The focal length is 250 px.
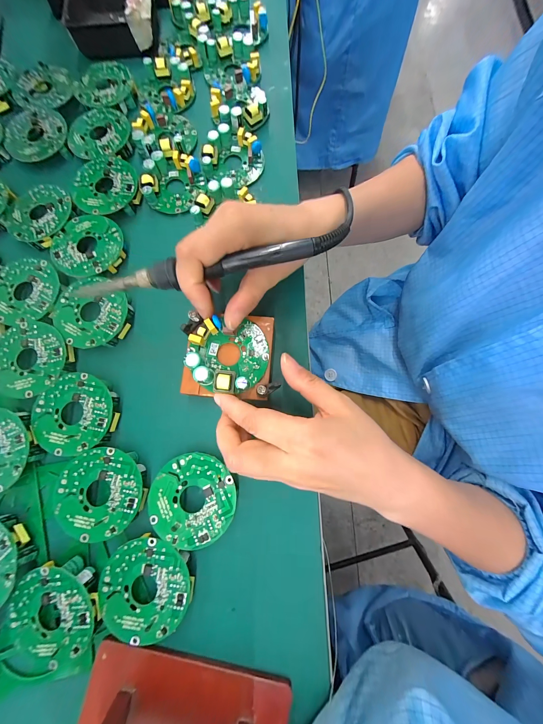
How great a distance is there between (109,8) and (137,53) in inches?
3.07

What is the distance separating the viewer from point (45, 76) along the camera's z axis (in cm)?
26.9

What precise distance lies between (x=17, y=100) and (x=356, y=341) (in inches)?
19.16

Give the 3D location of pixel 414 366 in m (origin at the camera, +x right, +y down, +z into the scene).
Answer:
(0.170, 0.005, 0.291)

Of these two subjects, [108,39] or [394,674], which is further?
[108,39]

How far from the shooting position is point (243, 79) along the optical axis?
274mm

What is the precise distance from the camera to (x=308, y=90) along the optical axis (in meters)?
0.718

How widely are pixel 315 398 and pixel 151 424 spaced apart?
0.475 ft

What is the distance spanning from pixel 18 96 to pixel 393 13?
0.795 metres

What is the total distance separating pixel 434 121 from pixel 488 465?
1.044 ft

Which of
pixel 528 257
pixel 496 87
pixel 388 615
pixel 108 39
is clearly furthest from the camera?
pixel 388 615

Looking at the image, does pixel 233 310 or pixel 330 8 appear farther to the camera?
pixel 330 8

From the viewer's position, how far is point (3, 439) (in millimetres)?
192

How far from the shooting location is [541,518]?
188mm

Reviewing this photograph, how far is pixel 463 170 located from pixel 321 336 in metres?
0.264

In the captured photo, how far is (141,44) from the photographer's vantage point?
28.2cm

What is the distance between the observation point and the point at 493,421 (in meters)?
0.205

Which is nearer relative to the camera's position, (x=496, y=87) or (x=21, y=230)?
(x=496, y=87)

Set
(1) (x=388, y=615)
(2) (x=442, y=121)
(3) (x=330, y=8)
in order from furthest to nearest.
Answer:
(3) (x=330, y=8), (1) (x=388, y=615), (2) (x=442, y=121)

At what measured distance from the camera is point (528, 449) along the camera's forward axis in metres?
0.183

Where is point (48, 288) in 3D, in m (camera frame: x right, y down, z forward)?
(-0.201, -0.066, 0.221)

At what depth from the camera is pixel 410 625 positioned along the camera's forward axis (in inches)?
16.80

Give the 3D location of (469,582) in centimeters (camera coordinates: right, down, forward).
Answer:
(16.8, 18.7, 20.8)
